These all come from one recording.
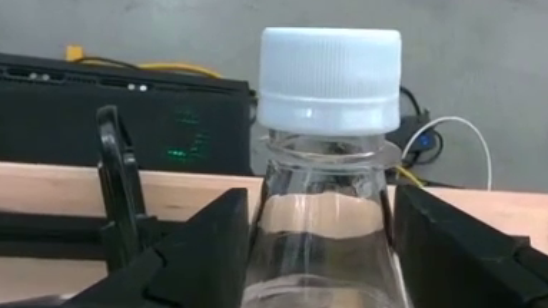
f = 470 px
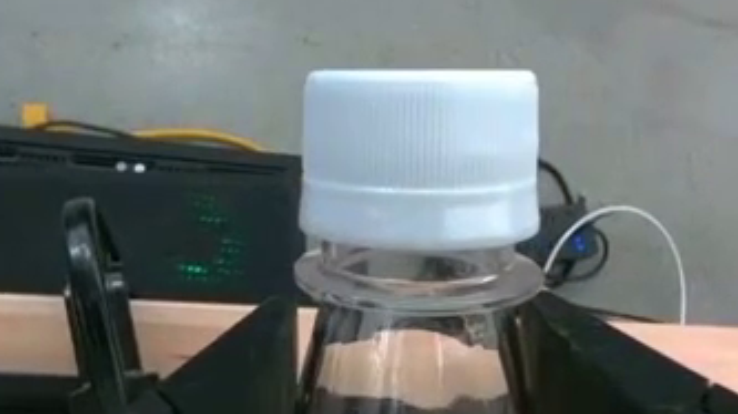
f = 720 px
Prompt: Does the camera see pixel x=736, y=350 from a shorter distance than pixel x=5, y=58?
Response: Yes.

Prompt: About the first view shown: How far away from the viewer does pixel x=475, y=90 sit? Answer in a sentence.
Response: I'd estimate 129.5 centimeters.

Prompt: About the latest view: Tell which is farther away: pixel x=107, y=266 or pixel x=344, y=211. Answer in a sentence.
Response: Pixel x=107, y=266 is the more distant one.

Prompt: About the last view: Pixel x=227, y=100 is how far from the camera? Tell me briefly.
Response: 116.3 centimeters.

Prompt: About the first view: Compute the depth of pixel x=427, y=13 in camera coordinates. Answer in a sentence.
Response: I'd estimate 131.7 centimeters.

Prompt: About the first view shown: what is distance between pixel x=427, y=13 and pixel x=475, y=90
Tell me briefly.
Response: roughly 26.2 centimeters

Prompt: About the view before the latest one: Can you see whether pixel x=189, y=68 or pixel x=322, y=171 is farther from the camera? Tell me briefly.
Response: Pixel x=189, y=68, I'd say.

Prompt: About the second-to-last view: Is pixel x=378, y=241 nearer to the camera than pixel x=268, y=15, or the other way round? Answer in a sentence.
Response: Pixel x=378, y=241 is closer.

